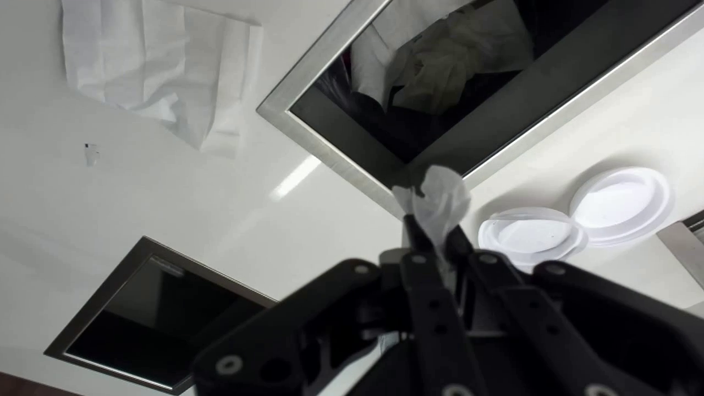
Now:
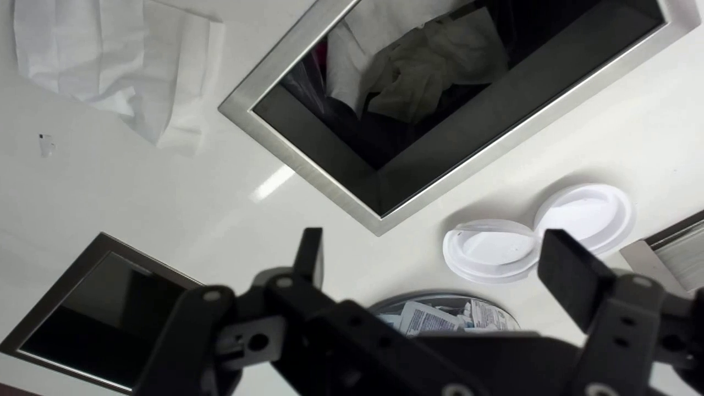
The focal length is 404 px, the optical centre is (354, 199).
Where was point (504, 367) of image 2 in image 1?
on the gripper
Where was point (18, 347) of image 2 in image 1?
[65, 351]
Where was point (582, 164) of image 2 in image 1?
[618, 148]
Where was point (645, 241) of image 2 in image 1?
[683, 222]
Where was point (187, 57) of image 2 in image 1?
[228, 61]
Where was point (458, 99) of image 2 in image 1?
[482, 88]
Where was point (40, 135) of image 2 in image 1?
[86, 144]
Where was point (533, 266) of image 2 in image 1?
[570, 252]
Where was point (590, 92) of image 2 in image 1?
[628, 74]
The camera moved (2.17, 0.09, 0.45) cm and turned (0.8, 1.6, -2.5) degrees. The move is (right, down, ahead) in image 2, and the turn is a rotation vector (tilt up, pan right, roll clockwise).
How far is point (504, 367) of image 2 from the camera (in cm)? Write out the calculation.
Match in image 1: it moves with the camera, so can't triangulate
Depth by eye ≈ 8.5 cm
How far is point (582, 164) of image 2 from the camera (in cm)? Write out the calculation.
Match in image 1: (618, 148)
Lens distortion: small
Corrected for the turn = (618, 148) rotated by (-0.8, -1.6, 2.5) degrees = (604, 166)
Disparity in x = 604 − 582 = 22 px
Pixels from centre = 604 − 354 = 250 px
Depth = (focal length × move right − pixels from centre × move ahead) / disparity = (404 × 2.17 − 250 × 0.45) / 22 = (876.68 − 112.5) / 22 = 764.18 / 22 = 34.7 cm
